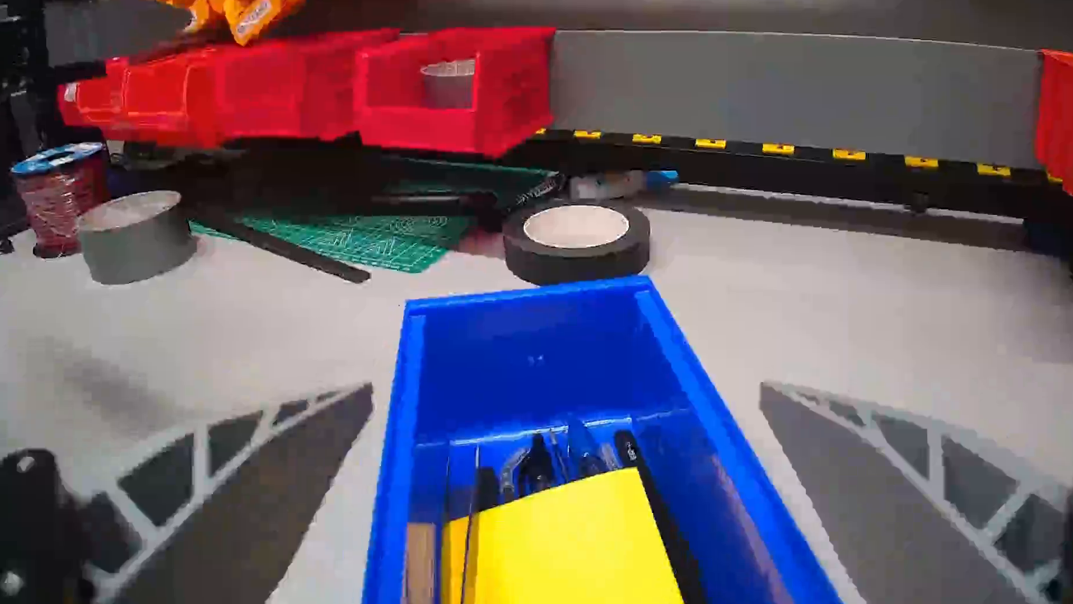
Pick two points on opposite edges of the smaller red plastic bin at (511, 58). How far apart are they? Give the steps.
Real span ≈ 15.1 cm
Opposite edges: (354, 92), (549, 92)
Span in the image = 549 - 354 = 195 px
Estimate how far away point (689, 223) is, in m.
0.488
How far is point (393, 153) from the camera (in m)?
0.695
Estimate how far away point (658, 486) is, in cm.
21.8
